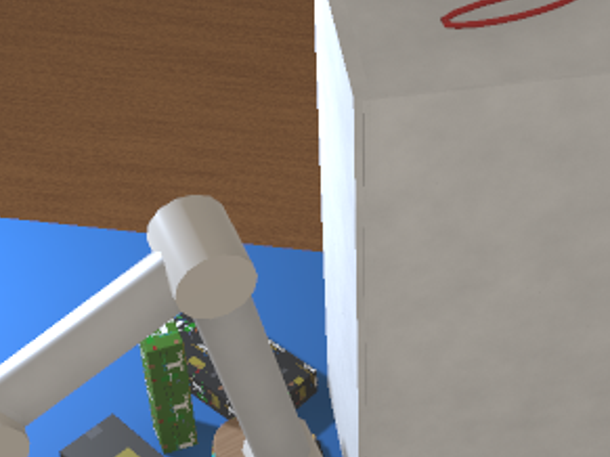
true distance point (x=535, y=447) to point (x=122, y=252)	0.66 m.
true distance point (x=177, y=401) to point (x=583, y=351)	0.47 m.
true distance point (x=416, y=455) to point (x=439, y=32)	0.48 m.
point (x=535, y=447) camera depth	1.59 m.
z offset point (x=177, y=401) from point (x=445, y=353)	0.25 m.
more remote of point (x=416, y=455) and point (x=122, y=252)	Point (x=122, y=252).
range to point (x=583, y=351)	1.49 m.
